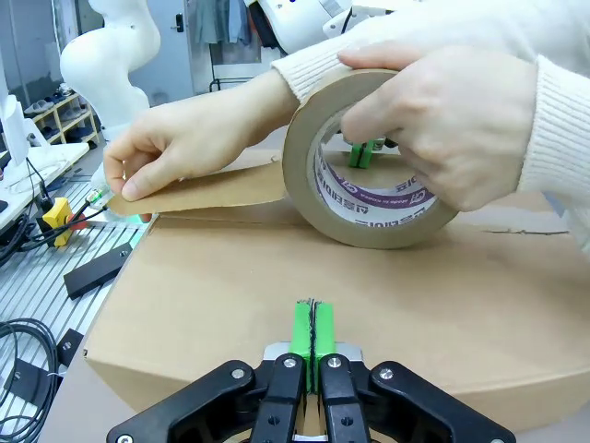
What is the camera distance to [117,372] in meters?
0.152

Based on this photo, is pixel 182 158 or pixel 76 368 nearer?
pixel 182 158

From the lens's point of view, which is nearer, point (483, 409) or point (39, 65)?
point (483, 409)

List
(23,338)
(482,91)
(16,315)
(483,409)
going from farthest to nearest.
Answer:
(16,315) > (23,338) > (483,409) > (482,91)

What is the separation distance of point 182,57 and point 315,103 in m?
3.627

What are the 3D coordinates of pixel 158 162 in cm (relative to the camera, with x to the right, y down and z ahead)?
(-10.0, -4.8, 22.6)

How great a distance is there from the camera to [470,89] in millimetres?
128

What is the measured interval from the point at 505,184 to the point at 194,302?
18.1 centimetres

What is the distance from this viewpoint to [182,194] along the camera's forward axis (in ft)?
0.783

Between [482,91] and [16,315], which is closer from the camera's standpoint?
[482,91]

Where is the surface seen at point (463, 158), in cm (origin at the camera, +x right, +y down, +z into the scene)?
(7.9, -3.3, 14.3)

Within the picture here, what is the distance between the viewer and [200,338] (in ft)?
0.540

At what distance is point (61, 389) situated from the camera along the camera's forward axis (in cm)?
22.3

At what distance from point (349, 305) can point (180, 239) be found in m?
0.126

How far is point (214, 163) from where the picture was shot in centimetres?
22.6

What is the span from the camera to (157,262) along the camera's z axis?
20.8 centimetres

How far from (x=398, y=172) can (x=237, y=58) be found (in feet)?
12.757

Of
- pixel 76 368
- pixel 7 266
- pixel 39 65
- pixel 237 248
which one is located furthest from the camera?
pixel 39 65

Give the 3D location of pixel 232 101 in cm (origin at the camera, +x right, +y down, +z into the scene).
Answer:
(-4.3, -8.7, 21.4)

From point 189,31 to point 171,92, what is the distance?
0.725m

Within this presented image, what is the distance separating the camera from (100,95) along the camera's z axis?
0.494 m

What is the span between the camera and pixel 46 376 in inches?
14.00

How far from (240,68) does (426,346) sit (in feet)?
13.313
